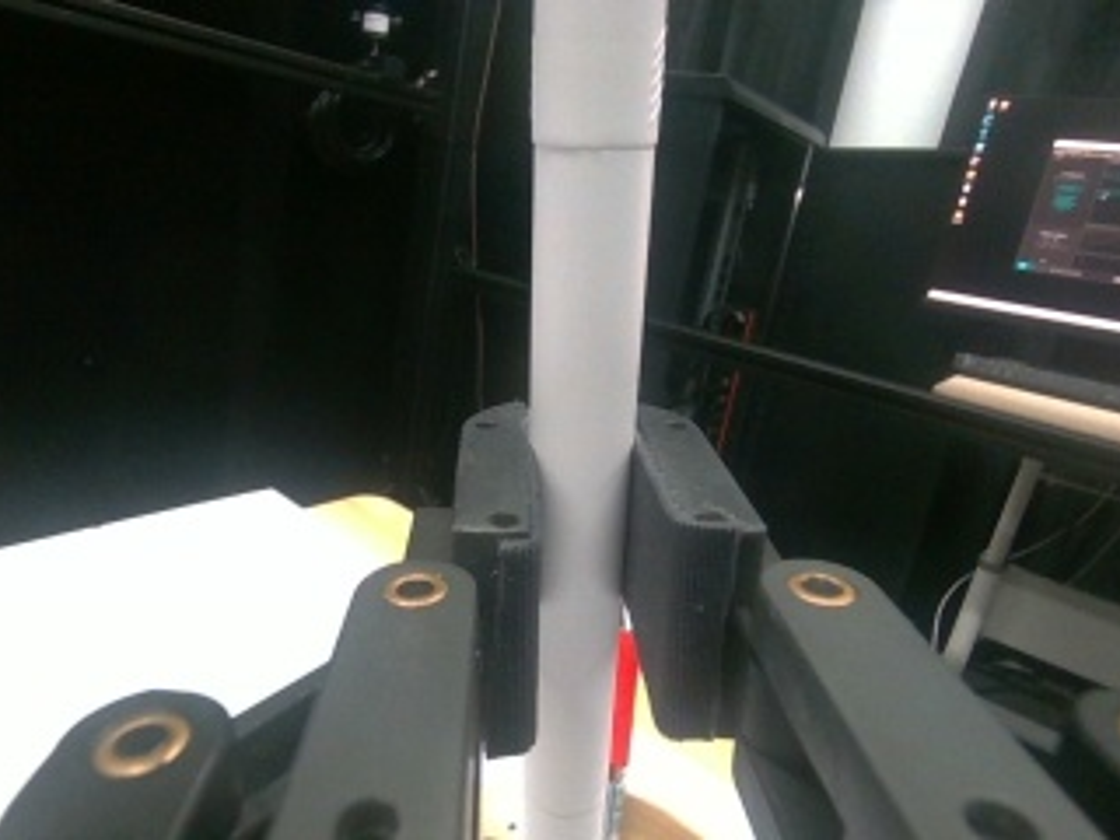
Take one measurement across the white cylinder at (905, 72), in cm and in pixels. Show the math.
Actual size ≈ 24.5 cm
Endpoints: (850, 59), (956, 85)
Size in the image = √((956 − 850)² + (85 − 59)²) = 109 px
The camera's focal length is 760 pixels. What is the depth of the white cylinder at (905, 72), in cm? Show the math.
Depth = focal length × actual size / size in the image = 760 × 24.5 / 109 = 170.8 cm
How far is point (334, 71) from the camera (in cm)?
119.5
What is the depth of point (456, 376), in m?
1.490
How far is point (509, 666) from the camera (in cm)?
7.7
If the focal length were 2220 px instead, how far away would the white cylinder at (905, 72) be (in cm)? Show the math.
Depth = focal length × actual size / size in the image = 2220 × 24.5 / 109 = 499.0 cm
